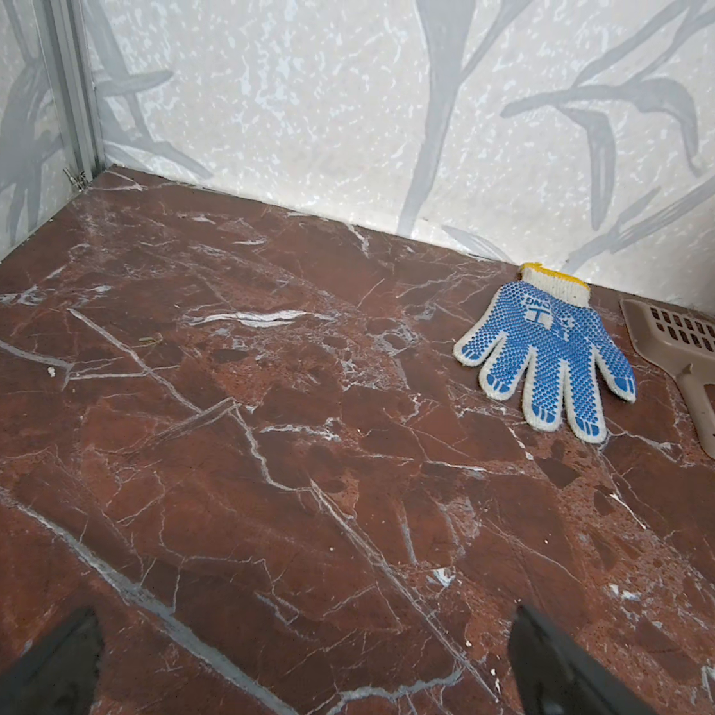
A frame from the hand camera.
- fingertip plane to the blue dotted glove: 0.32m
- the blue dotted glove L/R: Right
